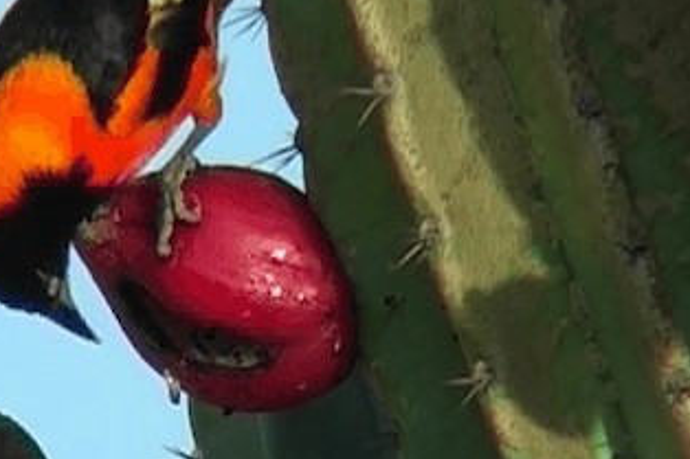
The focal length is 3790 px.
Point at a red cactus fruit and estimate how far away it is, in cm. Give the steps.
Pixel: (227, 288)
Opposite edges: (102, 207), (350, 367)
Size in pixels = √((350 - 102)² + (367 - 207)²) = 295 px
Actual size ≈ 6.9 cm
Depth = focal length · actual size / size in pixels = 3790 · 6.9 / 295 = 88.6 cm
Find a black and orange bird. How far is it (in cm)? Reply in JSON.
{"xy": [97, 82], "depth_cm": 112.1}
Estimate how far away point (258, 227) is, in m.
0.876
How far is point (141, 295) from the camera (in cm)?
89.1
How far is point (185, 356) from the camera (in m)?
0.883
